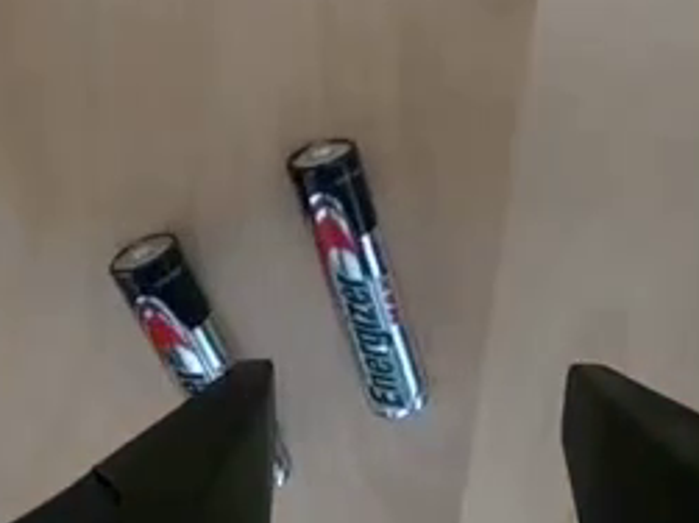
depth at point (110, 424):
139 mm
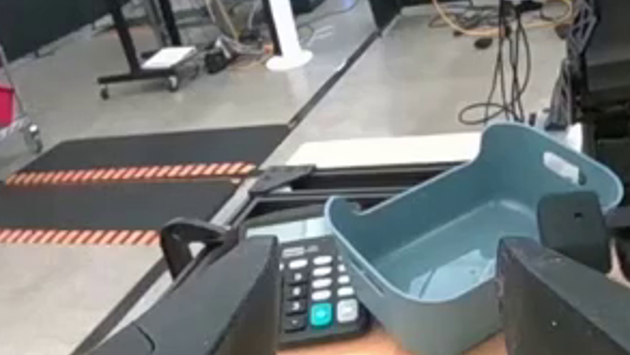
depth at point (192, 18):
5370 mm
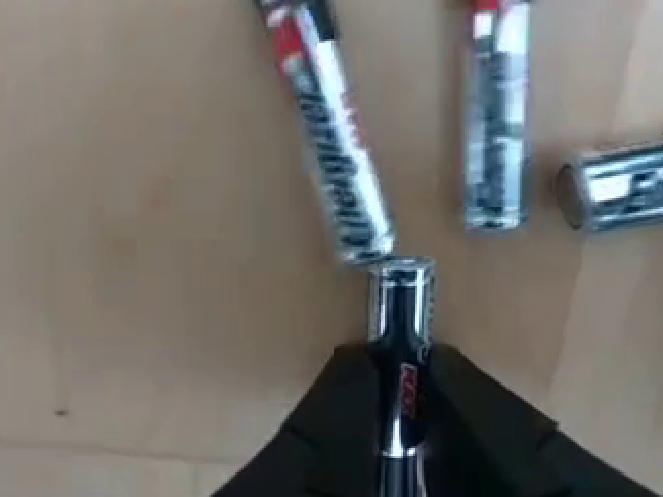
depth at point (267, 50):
85 mm
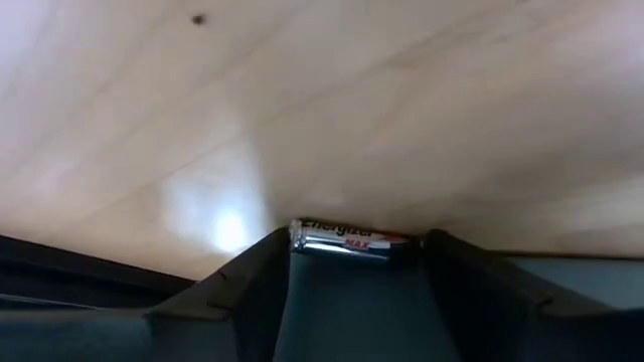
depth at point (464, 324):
79 mm
